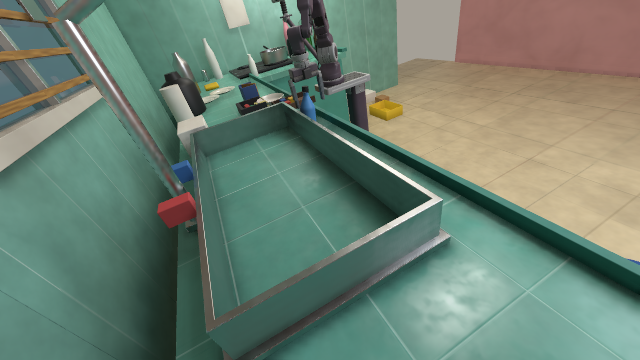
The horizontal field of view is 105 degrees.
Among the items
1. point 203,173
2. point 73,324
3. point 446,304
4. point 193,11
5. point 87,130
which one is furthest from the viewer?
point 193,11

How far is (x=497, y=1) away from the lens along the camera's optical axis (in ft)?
11.655

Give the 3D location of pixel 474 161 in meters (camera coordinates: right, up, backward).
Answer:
(1.305, 0.156, -2.089)

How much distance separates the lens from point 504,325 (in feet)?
1.216

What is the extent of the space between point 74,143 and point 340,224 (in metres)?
1.009

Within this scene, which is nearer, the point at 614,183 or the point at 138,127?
the point at 138,127

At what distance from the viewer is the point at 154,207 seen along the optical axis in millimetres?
1327

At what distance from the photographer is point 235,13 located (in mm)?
2703

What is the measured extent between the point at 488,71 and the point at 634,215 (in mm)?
3098

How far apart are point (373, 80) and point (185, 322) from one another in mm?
4002

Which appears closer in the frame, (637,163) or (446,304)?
(446,304)

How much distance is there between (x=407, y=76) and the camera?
172.21 inches

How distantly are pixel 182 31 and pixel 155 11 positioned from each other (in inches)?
10.18

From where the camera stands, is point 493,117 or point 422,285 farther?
point 493,117

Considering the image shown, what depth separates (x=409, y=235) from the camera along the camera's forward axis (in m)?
0.451

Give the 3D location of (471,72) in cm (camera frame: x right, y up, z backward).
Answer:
(237.9, 168.8, -388.3)

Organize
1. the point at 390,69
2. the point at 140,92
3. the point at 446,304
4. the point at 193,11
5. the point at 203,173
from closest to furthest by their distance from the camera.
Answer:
1. the point at 446,304
2. the point at 203,173
3. the point at 140,92
4. the point at 193,11
5. the point at 390,69

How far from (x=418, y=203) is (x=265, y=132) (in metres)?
0.852

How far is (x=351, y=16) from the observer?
3.280m

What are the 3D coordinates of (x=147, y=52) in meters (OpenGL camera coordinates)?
(-1.774, 1.311, -2.542)

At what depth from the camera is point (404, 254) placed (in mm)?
473

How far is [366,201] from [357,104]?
0.836m

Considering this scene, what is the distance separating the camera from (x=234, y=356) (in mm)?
383
